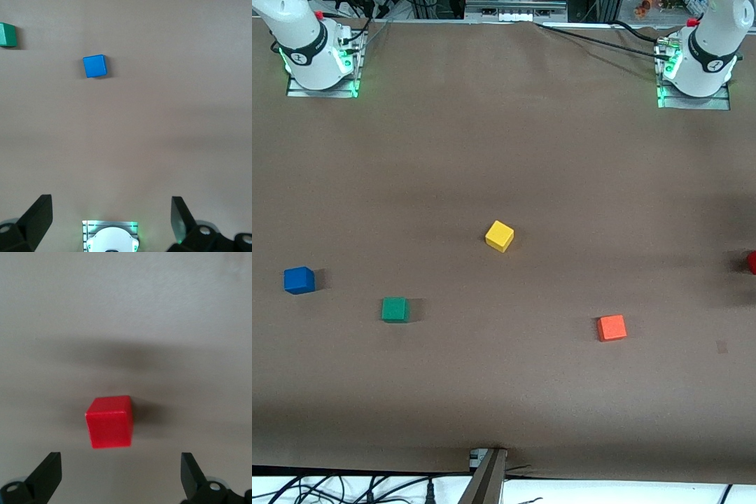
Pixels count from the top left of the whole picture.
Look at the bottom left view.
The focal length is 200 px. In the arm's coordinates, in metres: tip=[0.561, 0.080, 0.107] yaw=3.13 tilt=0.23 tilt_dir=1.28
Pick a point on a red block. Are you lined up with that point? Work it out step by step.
Red block: at (109, 421)
Going straight down, the gripper lands at: (130, 410)
Gap right in the image ≈ -0.023 m
Gap up in the image ≈ -0.007 m
Image right, in the arm's axes = (cos(yaw), sin(yaw)) = (cos(3.13), sin(3.13)) = (-1.000, 0.012)
Image up, in the arm's axes = (-sin(yaw), cos(yaw)) = (-0.012, -1.000)
Move = gap right · image right + gap up · image up = -0.023 · (-1.000, 0.012) + (-0.007) · (-0.012, -1.000) = (0.023, 0.007) m
Target = tip + move = (0.561, 0.080) + (0.023, 0.007) = (0.584, 0.087) m
Distance to move = √(0.023² + 0.007²) = 0.024 m
Lined up (within 0.02 m)? 0.024 ≥ 0.02, so no
